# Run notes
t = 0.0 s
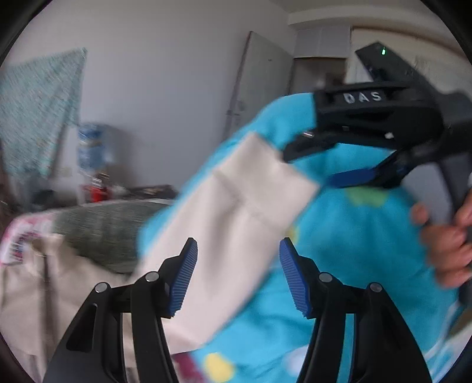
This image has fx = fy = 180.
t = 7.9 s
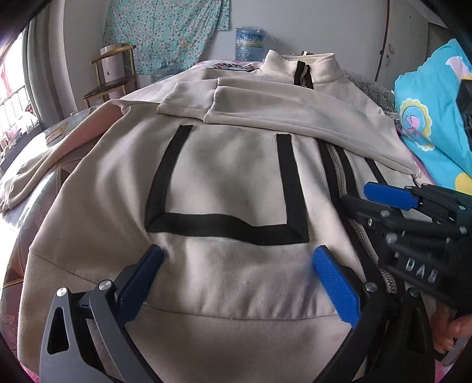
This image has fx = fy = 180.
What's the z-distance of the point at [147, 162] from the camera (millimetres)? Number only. 135
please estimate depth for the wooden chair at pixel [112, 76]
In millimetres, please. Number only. 1108
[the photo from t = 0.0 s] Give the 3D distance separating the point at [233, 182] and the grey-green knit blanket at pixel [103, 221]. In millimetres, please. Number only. 379
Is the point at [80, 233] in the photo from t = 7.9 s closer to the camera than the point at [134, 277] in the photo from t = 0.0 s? yes
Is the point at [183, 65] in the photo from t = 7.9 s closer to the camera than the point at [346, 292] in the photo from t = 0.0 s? no
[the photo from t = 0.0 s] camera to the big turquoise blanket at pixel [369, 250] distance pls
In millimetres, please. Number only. 138
